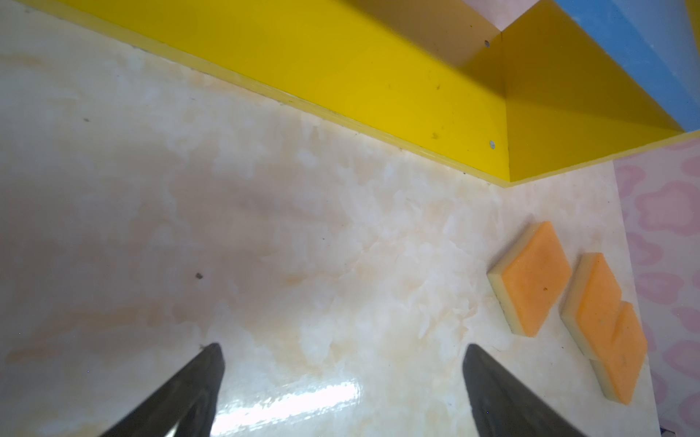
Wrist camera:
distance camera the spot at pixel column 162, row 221 5.6 inches.
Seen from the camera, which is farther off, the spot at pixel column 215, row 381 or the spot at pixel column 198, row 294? The spot at pixel column 198, row 294.
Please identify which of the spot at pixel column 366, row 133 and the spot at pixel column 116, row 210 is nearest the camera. The spot at pixel column 116, row 210.
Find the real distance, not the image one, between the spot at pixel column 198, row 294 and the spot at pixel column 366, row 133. 6.7 inches.
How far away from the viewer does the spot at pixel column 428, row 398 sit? 8.0 inches.
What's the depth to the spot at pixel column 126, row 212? 5.4 inches.
